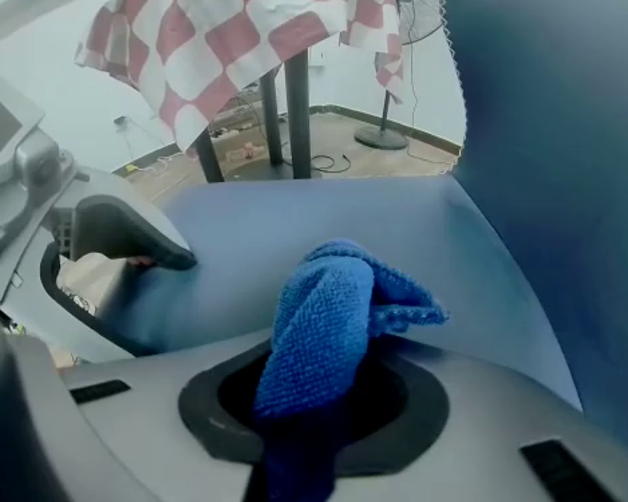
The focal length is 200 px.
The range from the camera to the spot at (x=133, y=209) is 115 mm.
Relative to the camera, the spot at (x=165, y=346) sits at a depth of 118 mm.
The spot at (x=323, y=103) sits 1687 mm from the camera.
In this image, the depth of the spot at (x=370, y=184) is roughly 218 mm.
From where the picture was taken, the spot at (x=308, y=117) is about 600 mm away.
